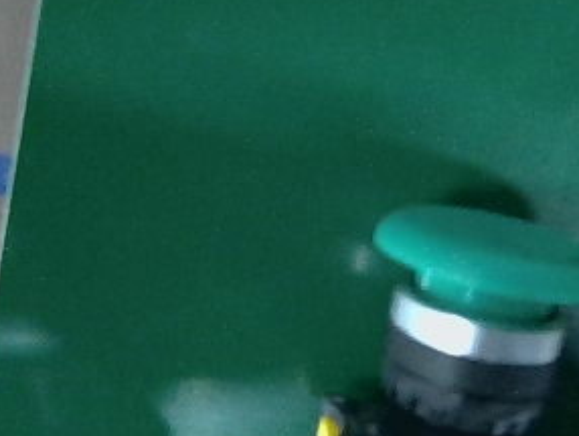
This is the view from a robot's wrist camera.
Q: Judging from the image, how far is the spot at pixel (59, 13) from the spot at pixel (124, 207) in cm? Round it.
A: 3 cm
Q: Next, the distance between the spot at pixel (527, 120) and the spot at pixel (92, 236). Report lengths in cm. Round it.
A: 8 cm
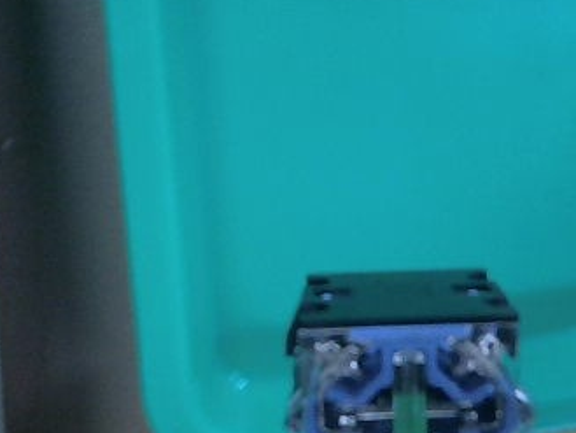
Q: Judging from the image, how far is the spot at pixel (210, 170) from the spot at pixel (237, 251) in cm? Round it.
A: 3 cm
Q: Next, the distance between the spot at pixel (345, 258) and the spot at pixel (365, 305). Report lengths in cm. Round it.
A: 14 cm
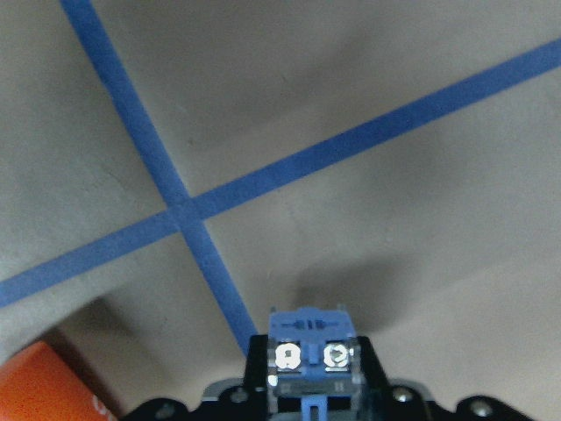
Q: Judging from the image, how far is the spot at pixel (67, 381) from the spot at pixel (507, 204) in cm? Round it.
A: 19 cm
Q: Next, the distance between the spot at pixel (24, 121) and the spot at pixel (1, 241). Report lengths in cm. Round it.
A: 5 cm
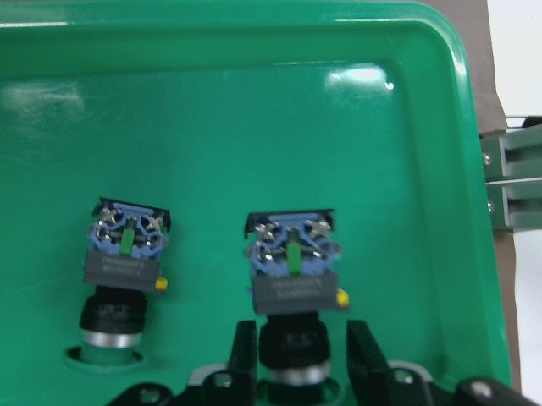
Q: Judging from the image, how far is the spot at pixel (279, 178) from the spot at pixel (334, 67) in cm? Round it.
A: 8 cm
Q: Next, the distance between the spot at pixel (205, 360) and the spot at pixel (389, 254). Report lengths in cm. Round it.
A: 13 cm
